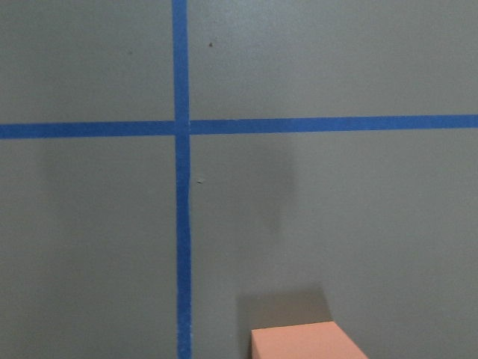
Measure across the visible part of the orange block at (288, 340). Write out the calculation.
Real span ≈ 6.4 cm
Edges: (252, 340), (350, 340)
Span in pixels = 350 − 252 = 98 px
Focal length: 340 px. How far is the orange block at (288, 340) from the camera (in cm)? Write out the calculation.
Depth = focal length × real span ÷ span in pixels = 340 × 6.4 ÷ 98 = 22.2 cm
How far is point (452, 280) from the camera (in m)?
0.263
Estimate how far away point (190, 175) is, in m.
0.241
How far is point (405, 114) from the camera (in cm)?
25.7
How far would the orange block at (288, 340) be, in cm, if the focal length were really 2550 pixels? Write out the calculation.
Depth = focal length × real span ÷ span in pixels = 2550 × 6.4 ÷ 98 = 166.5 cm
